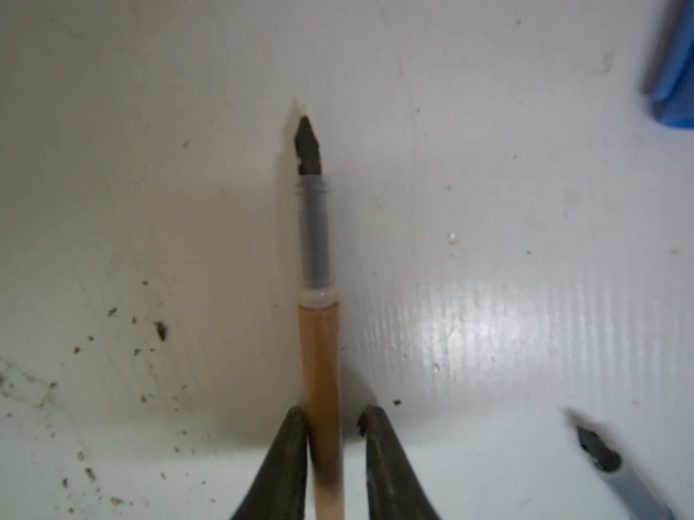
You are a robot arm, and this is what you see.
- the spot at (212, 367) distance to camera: 4 in.
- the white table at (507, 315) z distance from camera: 3 in.
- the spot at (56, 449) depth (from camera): 4 in.
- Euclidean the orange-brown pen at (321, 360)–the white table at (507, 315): 2 in.
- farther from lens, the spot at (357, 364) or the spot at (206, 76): The spot at (357, 364).
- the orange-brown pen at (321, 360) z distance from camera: 3 in.
